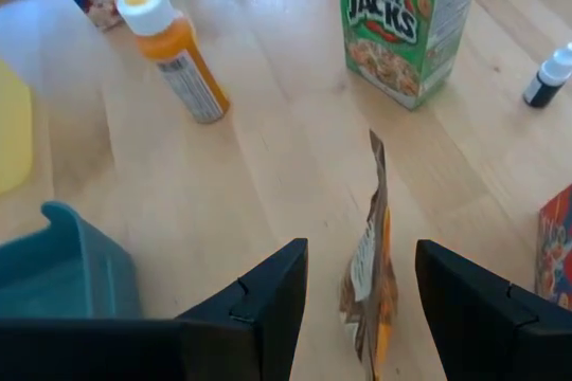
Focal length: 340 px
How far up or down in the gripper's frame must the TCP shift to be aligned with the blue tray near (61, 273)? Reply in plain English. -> The TCP, moving up or down in gripper coordinates to center on the blue tray near (61, 273), needs to go 0.070m down.
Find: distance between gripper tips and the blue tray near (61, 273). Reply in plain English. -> The gap between the jaw tips and the blue tray near (61, 273) is about 0.220m.
